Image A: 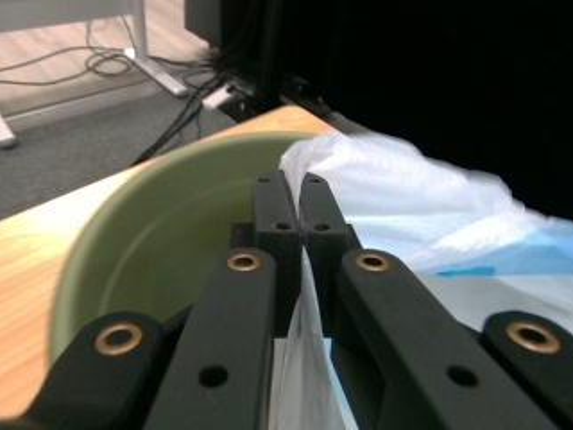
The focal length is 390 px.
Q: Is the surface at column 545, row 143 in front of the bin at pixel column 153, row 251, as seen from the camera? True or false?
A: false
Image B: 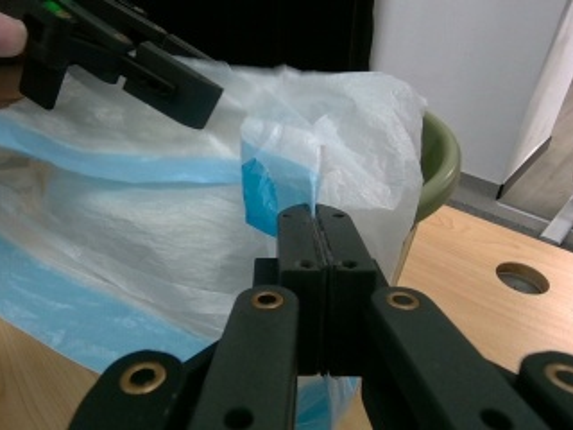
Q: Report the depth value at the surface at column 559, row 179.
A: about 1.88 meters
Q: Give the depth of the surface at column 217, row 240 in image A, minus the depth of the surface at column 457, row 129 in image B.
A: -1.49 meters
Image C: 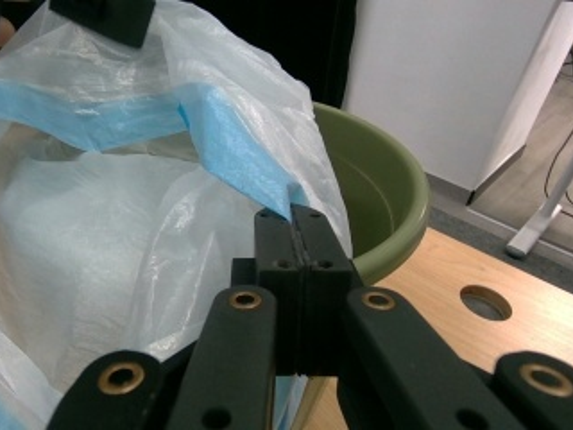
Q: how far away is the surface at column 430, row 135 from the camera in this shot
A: about 1.79 meters
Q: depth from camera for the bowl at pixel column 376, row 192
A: about 0.25 meters
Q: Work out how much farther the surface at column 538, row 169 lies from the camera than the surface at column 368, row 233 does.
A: about 1.89 meters
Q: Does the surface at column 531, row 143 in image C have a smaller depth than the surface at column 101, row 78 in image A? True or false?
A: false
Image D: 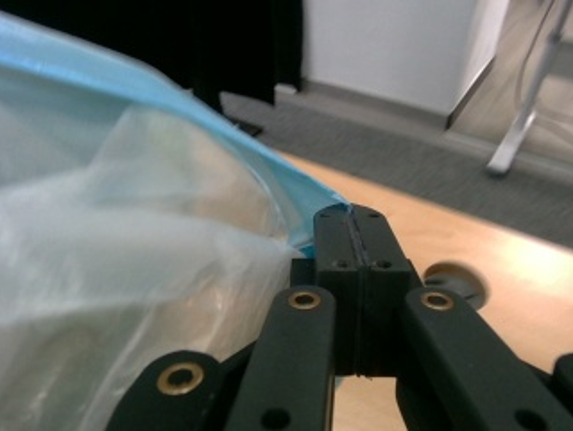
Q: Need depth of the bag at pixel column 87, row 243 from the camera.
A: about 0.17 meters
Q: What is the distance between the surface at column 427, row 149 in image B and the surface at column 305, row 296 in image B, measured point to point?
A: about 0.18 meters
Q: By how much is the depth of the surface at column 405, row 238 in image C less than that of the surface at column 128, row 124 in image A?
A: 1.41 meters
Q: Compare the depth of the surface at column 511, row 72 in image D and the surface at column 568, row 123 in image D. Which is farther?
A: the surface at column 511, row 72 in image D
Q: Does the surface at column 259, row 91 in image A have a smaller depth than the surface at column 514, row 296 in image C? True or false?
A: false
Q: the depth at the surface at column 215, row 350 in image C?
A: about 0.06 meters
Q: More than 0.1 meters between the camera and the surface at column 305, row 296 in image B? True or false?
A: false
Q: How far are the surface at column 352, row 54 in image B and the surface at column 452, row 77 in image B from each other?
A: about 0.49 meters
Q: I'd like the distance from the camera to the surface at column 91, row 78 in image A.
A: about 1.78 meters
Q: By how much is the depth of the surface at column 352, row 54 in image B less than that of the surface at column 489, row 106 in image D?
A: 0.25 meters
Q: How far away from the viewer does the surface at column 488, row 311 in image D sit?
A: about 0.27 meters
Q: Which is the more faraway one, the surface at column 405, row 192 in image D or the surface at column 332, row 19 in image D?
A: the surface at column 332, row 19 in image D
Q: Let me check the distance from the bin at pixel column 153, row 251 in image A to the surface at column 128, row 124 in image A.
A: about 1.54 meters
